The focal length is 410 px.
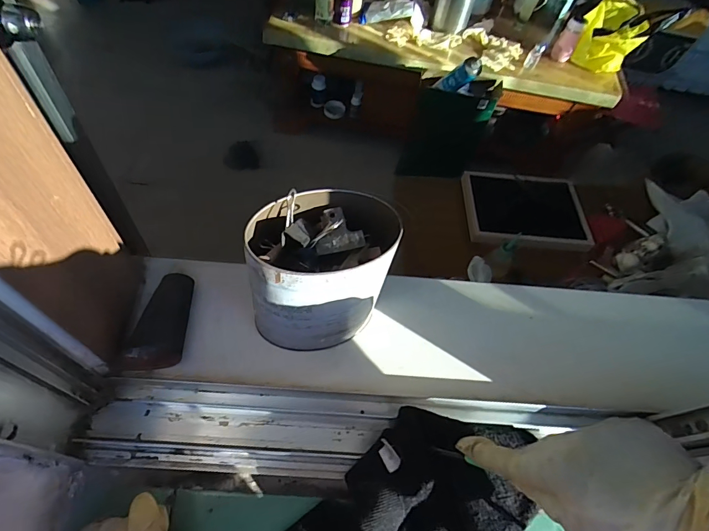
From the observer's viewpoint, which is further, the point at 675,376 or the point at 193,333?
the point at 675,376

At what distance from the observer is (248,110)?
5.908ft

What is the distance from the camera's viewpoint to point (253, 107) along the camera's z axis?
5.928ft

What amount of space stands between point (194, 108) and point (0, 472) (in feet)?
6.629

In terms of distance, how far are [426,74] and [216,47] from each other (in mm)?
1110

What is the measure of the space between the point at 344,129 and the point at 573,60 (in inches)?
33.30

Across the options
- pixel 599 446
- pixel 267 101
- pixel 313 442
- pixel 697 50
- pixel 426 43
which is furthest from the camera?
pixel 697 50

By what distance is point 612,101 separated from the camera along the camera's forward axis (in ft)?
4.814

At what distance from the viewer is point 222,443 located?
34.4cm

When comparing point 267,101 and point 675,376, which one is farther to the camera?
point 267,101

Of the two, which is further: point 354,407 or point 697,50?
point 697,50

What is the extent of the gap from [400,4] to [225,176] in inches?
36.78

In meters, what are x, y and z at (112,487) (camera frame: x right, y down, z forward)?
(-0.206, 0.188, 0.326)

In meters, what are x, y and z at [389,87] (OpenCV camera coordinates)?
(0.120, -0.663, 1.520)

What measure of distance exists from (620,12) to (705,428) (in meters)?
1.533

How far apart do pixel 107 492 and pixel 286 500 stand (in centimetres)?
15.2

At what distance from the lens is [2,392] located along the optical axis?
239 mm

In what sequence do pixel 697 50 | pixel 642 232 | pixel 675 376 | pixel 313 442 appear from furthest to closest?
1. pixel 697 50
2. pixel 642 232
3. pixel 675 376
4. pixel 313 442

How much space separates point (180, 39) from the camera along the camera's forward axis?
1.980 metres

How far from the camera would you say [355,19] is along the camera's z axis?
58.56 inches

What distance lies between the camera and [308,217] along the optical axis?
0.336 metres

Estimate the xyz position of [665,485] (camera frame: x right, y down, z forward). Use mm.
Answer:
(169, 121, 239)

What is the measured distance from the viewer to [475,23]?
1.583m
